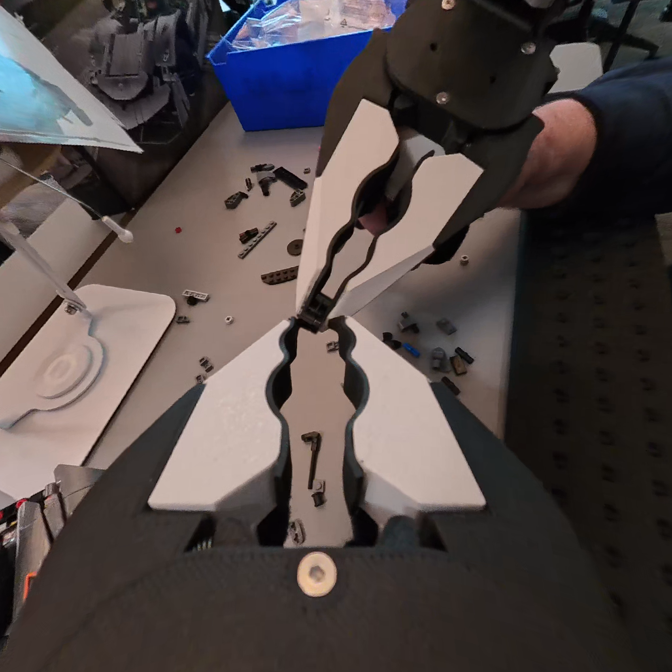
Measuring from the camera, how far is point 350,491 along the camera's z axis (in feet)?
0.241

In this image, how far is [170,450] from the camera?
7.0cm

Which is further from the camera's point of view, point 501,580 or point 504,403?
point 504,403

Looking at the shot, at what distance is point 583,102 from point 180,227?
427mm

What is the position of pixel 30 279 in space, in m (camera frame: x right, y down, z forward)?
(-0.426, -0.075, 0.420)

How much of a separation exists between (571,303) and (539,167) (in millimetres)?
101

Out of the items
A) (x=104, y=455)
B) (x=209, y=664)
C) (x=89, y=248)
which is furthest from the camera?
(x=89, y=248)

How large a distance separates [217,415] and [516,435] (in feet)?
0.674

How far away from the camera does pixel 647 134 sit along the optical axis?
0.250 meters

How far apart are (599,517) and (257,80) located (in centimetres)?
59.3

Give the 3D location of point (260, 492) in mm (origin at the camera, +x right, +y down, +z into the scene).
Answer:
(-17, 34, 66)

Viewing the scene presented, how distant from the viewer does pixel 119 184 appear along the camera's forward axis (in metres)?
0.444

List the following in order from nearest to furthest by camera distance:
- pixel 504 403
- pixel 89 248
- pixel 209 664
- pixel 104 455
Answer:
1. pixel 209 664
2. pixel 504 403
3. pixel 104 455
4. pixel 89 248

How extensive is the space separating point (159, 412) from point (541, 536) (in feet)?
0.985

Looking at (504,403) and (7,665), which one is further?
(504,403)

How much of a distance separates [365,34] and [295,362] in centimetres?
39.5

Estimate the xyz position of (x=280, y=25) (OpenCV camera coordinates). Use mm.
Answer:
(-74, -390, 426)

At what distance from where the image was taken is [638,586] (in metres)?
0.161

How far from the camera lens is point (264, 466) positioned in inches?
2.65

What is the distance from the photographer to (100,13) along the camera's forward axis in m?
0.391

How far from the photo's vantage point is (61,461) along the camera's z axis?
261 millimetres

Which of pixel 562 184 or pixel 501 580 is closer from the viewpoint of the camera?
pixel 501 580

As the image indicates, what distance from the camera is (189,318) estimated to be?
334 mm
